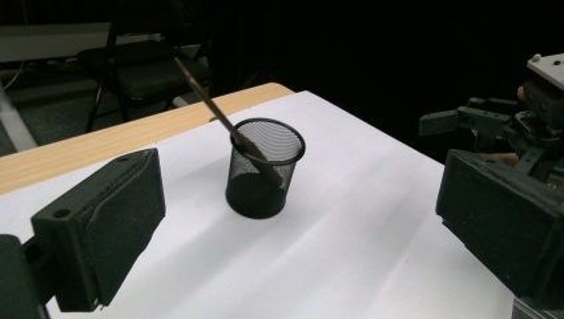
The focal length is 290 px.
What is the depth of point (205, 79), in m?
1.173
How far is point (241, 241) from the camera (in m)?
0.345
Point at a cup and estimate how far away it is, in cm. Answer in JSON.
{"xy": [261, 173], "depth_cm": 32.5}
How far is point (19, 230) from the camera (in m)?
0.299
